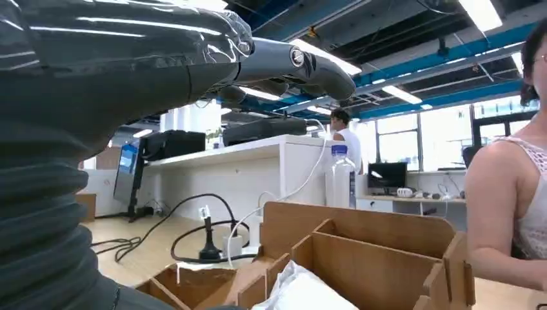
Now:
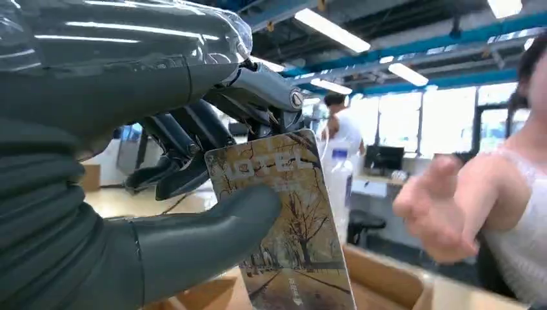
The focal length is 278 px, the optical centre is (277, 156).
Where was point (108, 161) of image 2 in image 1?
[105, 190]
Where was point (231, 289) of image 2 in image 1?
[228, 282]
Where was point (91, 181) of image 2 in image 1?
[86, 212]
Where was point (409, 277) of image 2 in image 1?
[437, 224]
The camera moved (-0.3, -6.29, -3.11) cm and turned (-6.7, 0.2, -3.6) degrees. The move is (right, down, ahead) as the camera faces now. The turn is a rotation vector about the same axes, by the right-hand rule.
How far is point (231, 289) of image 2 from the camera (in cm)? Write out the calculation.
Match in image 1: (228, 282)
Lens distortion: small
With the camera's turn undone = (228, 282) rotated by (6.7, -0.2, 3.6) degrees = (223, 242)
Disparity in y = 242 - 289 = -47 px
Pixels from centre = 242 - 156 = 86 px
Depth = (focal length × move down - pixels from centre × move ahead) / disparity = (278 × (-6.29) - 86 × (-3.11)) / (-47) = (-1748.62 - (-267.46)) / (-47) = -1481.16 / (-47) = 31.5 cm
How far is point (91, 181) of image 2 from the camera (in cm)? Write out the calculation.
Match in image 1: (86, 212)
Lens distortion: small
With the camera's turn undone = (86, 212) rotated by (6.7, -0.2, 3.6) degrees = (85, 167)
Disparity in y = 167 - 181 = -14 px
Pixels from centre = 167 - 156 = 11 px
Depth = (focal length × move down - pixels from centre × move ahead) / disparity = (278 × (-6.29) - 11 × (-3.11)) / (-14) = (-1748.62 - (-34.21)) / (-14) = -1714.41 / (-14) = 122.5 cm
